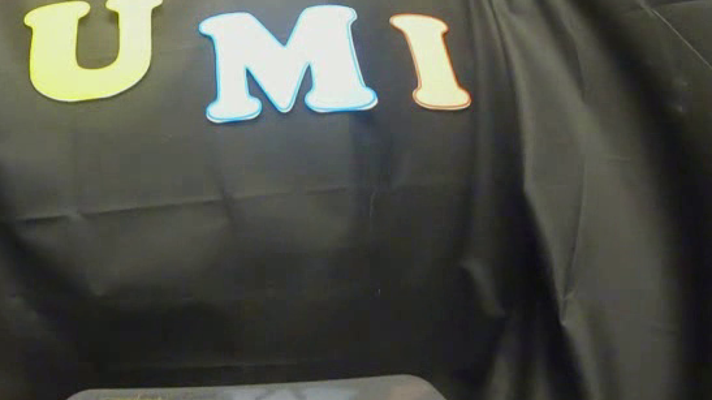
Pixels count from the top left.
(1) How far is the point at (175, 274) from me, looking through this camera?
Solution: About 77.5 centimeters.
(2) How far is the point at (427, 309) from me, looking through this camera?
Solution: About 95.2 centimeters.
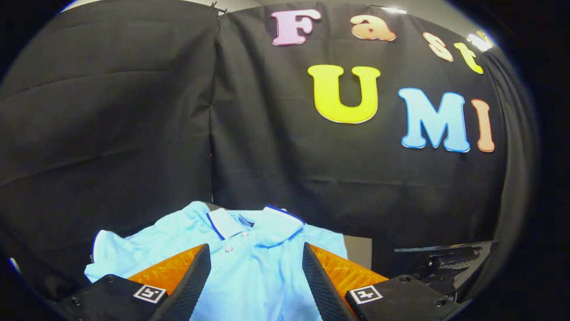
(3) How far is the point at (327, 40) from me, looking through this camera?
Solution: About 74.7 centimeters.
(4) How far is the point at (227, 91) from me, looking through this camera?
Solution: About 81.8 centimeters.
